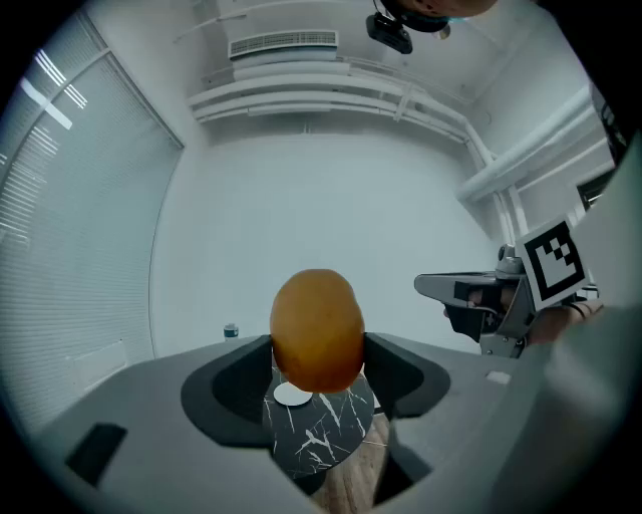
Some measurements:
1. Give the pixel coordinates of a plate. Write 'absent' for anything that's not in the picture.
(294, 395)
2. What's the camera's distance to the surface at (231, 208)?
about 114.9 centimetres
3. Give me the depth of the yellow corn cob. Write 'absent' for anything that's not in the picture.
absent
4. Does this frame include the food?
yep
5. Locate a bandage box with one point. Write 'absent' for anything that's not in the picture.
absent
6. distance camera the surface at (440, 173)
about 125.4 centimetres
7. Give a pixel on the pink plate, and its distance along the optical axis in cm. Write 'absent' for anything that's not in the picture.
absent
